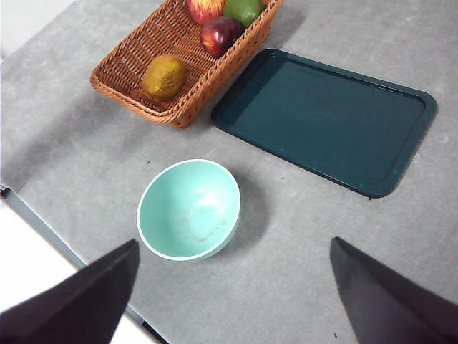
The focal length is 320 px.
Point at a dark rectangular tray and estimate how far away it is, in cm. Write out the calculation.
Location: (352, 128)
Opposite edges: (240, 75), (413, 152)
Size in the image = √((413 - 240)² + (152 - 75)²) = 189 px
Physical size ≈ 26.8 cm
Depth = focal length × physical size / size in the image = 320 × 26.8 / 189 = 45.4 cm
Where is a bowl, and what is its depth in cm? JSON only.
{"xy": [188, 213], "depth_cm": 40.9}
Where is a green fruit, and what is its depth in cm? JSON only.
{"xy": [245, 11], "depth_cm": 49.0}
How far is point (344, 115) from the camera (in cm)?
42.7
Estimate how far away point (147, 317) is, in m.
0.363
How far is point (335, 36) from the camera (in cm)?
50.5
